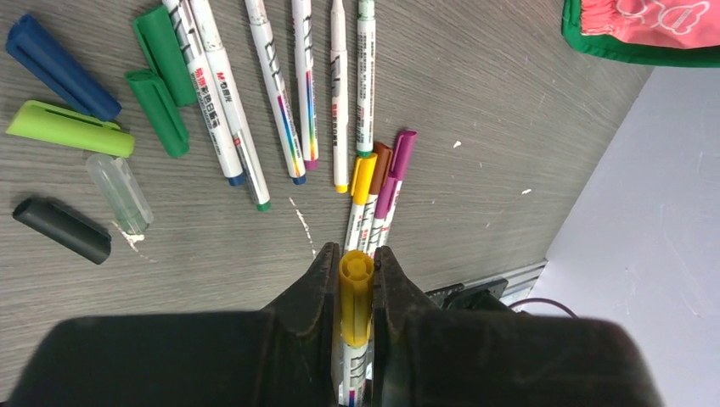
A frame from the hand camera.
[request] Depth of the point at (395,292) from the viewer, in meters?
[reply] 0.090
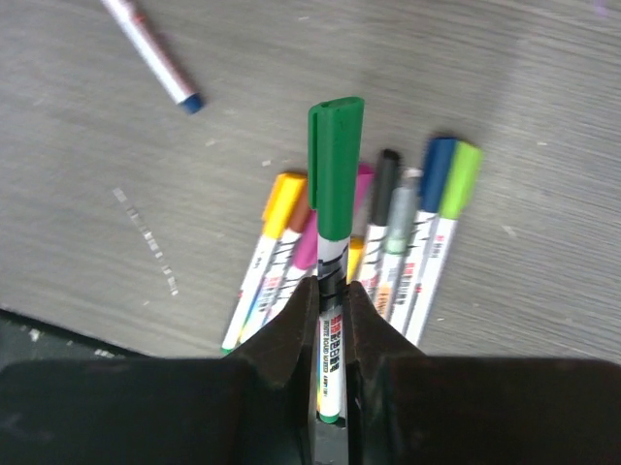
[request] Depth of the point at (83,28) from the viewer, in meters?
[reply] 0.236
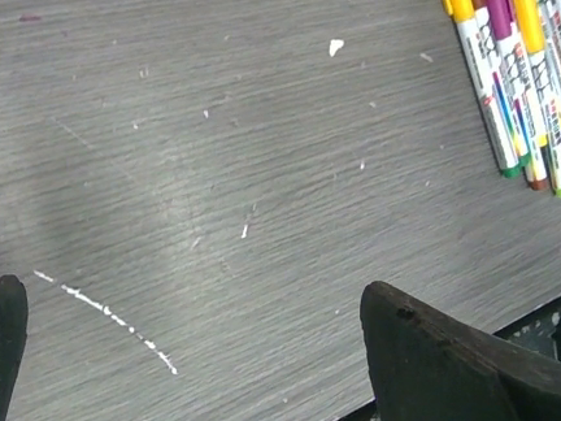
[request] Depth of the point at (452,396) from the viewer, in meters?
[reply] 0.098
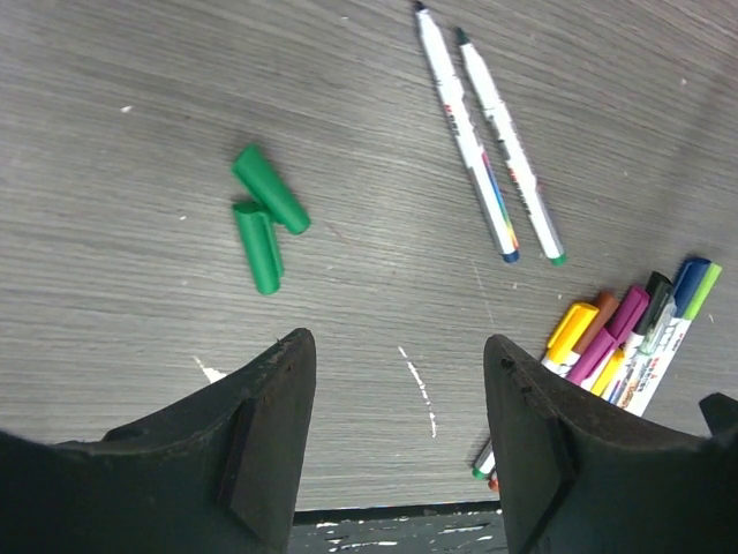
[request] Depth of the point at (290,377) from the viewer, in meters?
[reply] 0.115
